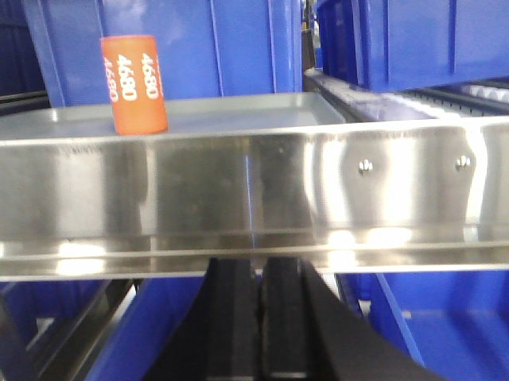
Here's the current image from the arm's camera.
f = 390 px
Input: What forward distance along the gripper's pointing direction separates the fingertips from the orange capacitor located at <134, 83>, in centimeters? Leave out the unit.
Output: 24.0
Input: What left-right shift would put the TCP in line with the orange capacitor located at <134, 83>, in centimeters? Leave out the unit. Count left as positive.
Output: +9.9
